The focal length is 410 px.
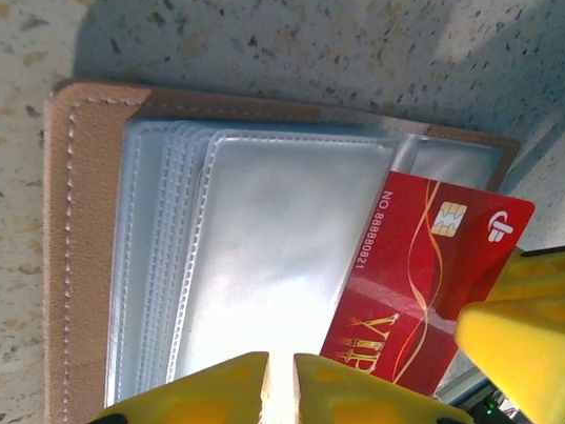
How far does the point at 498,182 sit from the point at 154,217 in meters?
0.141

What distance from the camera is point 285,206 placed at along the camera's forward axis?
9.1 centimetres

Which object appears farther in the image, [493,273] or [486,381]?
[486,381]

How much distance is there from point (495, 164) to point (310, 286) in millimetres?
89

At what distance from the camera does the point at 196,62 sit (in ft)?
0.259

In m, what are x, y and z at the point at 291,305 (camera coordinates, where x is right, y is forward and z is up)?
(0.003, 0.110, -0.025)

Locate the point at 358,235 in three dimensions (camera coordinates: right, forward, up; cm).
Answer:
(2.1, 11.3, -0.6)

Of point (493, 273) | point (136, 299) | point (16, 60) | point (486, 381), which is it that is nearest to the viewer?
point (16, 60)

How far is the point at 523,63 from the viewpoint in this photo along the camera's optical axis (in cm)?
15.2

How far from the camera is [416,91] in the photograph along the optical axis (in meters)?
0.122

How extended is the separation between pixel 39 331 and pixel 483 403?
1.393ft

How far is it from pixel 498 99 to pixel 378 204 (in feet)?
0.252

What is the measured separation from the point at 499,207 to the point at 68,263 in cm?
11.1

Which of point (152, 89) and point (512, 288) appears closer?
point (152, 89)

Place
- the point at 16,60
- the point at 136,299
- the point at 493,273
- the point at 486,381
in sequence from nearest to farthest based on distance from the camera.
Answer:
the point at 16,60, the point at 136,299, the point at 493,273, the point at 486,381

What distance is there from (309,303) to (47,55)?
0.084 meters

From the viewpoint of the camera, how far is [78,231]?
0.074 metres

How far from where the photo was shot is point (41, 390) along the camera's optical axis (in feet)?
0.304

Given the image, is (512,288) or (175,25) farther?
(512,288)

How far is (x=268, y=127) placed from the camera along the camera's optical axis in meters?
0.083

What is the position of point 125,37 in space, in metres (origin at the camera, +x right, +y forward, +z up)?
(-0.027, 0.069, 0.030)

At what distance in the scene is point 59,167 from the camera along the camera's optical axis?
6.7 centimetres

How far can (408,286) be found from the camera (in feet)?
0.421
